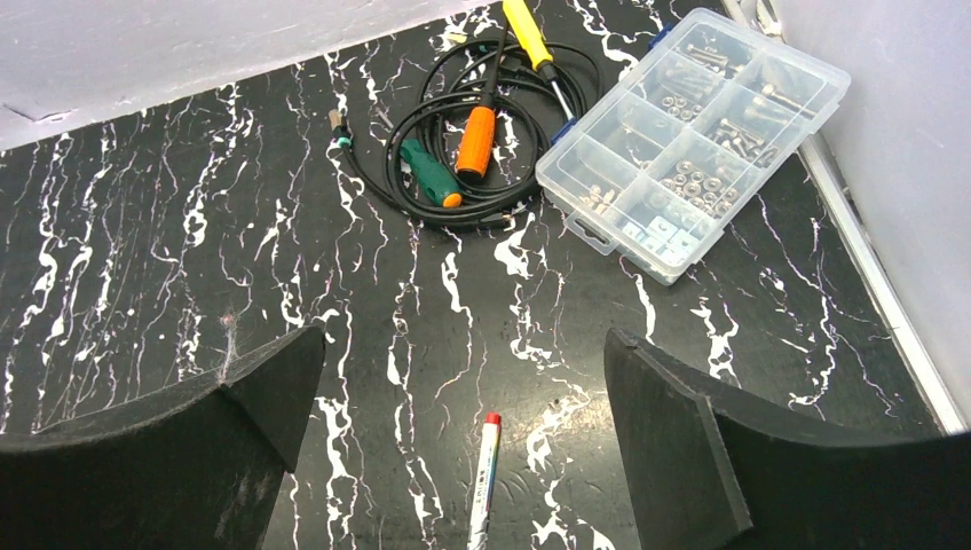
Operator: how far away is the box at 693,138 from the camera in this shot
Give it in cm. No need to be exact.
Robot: 37 cm
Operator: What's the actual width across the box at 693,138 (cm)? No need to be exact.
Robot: 13 cm
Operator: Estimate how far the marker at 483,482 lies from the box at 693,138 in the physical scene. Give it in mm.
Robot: 290 mm
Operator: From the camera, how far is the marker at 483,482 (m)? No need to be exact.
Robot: 0.34 m
